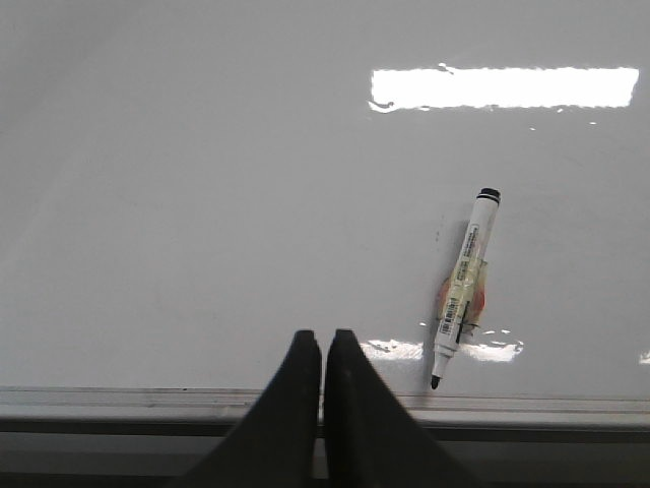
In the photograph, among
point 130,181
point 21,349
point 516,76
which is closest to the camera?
point 21,349

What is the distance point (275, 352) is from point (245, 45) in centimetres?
24.4

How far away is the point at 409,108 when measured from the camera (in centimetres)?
39.2

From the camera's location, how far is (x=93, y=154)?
1.231 ft

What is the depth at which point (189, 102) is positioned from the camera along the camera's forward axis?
39.1cm

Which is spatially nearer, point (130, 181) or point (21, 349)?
point (21, 349)

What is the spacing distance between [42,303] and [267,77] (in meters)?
0.230

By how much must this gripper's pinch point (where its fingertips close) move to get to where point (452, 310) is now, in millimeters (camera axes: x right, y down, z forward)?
(82, 23, 208)

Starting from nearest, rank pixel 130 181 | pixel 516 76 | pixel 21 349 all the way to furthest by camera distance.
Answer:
pixel 21 349
pixel 130 181
pixel 516 76

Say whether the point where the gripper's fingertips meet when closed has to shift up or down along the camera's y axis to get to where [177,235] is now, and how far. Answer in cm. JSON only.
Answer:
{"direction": "up", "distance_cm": 2.5}

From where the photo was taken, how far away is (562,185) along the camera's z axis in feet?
1.228

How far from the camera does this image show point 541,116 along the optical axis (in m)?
0.392

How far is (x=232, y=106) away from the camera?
390 millimetres

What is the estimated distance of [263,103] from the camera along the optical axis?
1.285 ft

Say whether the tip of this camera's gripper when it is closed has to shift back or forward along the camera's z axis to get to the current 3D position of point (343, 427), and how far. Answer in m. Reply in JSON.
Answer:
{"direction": "back", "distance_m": 0.034}

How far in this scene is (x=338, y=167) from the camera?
14.78 inches

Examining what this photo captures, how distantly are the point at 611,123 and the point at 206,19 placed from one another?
13.10 inches

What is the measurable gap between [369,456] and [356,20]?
15.85 inches

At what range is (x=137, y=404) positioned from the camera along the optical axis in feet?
1.044

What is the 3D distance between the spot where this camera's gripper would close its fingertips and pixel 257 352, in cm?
22.7

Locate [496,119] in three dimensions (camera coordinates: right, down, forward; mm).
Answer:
(132, -81, 390)

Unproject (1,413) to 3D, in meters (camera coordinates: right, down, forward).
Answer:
(-0.201, 0.118, 0.313)

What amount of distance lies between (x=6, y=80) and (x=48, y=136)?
63 millimetres

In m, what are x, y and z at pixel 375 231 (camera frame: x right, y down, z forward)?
(0.036, 0.005, 0.360)

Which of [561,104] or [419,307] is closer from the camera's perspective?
[419,307]

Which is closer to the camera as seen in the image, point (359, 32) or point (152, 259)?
point (152, 259)

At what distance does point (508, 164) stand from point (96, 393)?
327mm
